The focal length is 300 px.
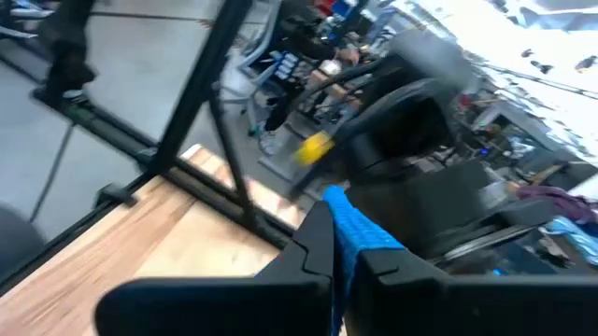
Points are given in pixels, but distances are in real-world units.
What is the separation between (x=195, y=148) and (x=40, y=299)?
0.46 meters

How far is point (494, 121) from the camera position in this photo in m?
4.46

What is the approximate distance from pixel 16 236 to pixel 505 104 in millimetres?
5331

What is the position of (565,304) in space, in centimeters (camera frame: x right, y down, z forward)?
(3.1, 1.6, 3.5)

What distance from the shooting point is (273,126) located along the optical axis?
2612mm

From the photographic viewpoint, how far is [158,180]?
0.62 m

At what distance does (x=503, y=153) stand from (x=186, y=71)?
14.429 feet

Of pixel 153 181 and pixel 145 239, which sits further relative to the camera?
pixel 153 181

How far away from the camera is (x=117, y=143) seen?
0.61 meters

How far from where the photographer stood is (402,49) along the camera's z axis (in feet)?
0.64

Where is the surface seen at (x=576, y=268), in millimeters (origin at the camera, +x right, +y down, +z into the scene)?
(1107, 399, 1193)

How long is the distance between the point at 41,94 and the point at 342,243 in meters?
0.74

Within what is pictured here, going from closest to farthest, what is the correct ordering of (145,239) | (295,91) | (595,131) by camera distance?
(145,239) < (295,91) < (595,131)

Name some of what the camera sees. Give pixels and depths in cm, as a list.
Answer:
- strip (345, 224): 8.5 cm

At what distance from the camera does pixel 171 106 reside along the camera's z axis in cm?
219.9

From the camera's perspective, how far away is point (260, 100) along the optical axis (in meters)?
2.83

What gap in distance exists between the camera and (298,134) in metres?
3.18

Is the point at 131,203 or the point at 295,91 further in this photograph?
the point at 295,91
